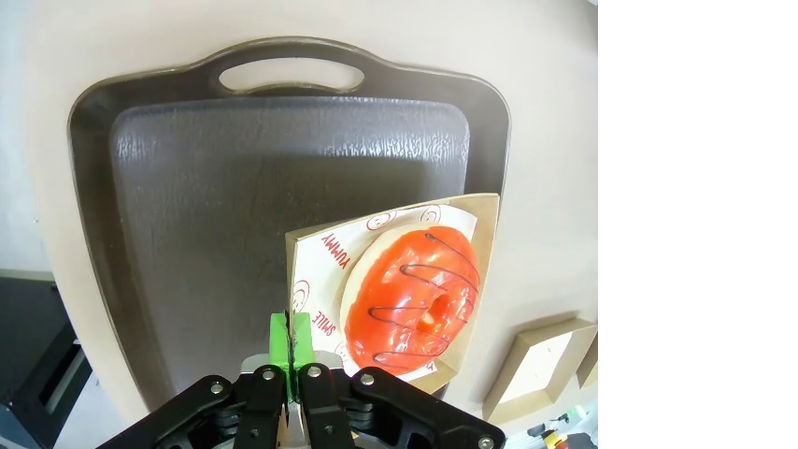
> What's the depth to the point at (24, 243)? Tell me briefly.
The camera is 108.5 cm from the point at (24, 243).
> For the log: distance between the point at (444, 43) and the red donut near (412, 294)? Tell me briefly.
Roughly 16.5 cm.
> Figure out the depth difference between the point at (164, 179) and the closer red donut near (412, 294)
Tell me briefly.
By about 5.3 cm.
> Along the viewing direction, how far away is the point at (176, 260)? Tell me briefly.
The point at (176, 260) sits about 23.7 cm away.
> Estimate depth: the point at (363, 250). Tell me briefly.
16.6 cm from the camera.
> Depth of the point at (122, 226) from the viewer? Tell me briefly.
Approximately 22.5 cm.
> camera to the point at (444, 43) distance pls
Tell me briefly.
It's 18.9 cm away.
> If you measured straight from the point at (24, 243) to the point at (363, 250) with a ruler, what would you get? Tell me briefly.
149.5 cm
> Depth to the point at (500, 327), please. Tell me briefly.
That's 28.9 cm.
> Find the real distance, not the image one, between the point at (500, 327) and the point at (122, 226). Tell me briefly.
I get 35.3 cm.
